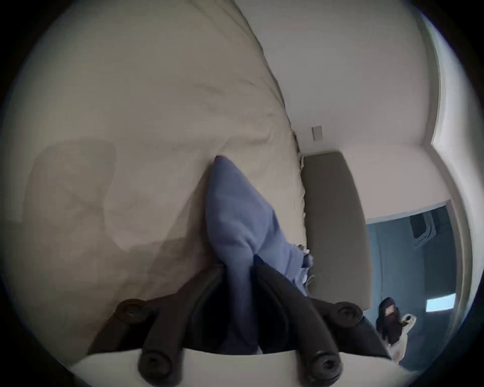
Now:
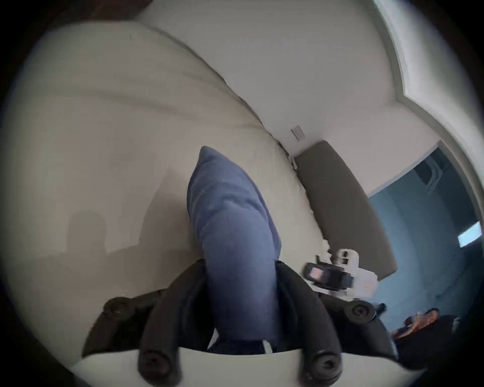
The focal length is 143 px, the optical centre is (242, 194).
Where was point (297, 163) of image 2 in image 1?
[305, 162]
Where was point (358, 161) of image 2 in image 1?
[365, 185]
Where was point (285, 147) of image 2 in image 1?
[299, 140]
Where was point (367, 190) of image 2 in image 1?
[366, 217]
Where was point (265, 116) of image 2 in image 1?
[290, 102]
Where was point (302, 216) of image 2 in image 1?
[298, 211]
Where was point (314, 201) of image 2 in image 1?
[309, 205]
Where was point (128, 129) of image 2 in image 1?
out of view
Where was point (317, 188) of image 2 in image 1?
[317, 194]
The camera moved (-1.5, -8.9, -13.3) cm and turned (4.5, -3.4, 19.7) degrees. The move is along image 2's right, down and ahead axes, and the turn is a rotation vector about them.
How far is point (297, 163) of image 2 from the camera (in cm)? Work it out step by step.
Match in image 1: (305, 162)
Lens distortion: too large to triangulate
Depth by eye ≈ 153.9 cm
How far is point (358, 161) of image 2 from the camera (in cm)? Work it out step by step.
Match in image 1: (365, 185)
Lens distortion: too large to triangulate
Depth by eye ≈ 117.9 cm
